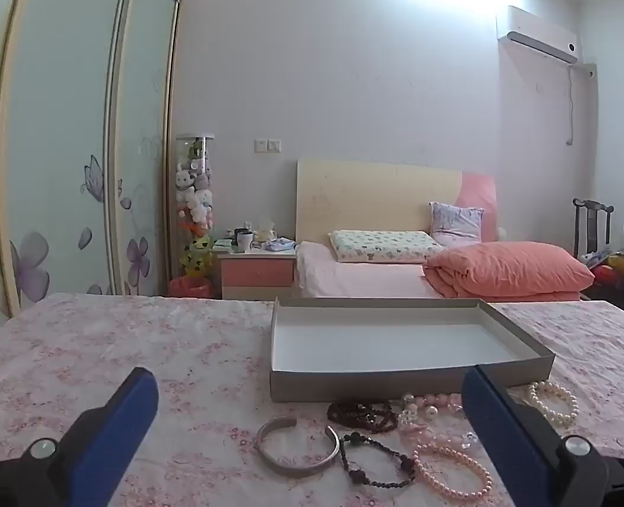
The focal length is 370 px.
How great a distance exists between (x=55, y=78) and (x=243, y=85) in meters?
1.467

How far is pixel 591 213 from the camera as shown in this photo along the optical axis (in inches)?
86.06

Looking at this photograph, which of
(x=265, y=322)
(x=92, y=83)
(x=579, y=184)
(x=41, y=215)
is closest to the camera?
(x=265, y=322)

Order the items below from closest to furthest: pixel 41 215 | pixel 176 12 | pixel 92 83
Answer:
pixel 41 215 → pixel 92 83 → pixel 176 12

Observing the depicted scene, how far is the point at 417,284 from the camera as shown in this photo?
5.533 feet

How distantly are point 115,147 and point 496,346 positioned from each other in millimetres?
1639

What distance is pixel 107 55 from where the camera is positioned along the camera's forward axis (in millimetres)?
1273

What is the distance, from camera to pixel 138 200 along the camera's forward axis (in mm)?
1821

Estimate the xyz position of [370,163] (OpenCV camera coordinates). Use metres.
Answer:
(0.392, -0.603, 2.374)

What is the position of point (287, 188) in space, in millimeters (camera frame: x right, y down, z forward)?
(-162, -434, 2410)

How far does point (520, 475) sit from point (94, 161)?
1654 millimetres

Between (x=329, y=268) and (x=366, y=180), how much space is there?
0.791 m

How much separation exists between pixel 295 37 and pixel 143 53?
1.049m

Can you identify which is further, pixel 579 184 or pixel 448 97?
pixel 579 184

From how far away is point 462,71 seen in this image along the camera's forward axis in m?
2.333

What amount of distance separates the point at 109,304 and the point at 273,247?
1.688m

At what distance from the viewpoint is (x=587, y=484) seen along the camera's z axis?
0.147ft

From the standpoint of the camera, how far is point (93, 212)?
1.343 m

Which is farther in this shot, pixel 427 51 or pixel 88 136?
pixel 427 51

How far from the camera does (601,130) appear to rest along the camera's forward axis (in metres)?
2.322

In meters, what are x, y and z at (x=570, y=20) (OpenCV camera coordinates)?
(2.425, -2.241, 2.265)

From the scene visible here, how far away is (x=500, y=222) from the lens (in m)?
2.593
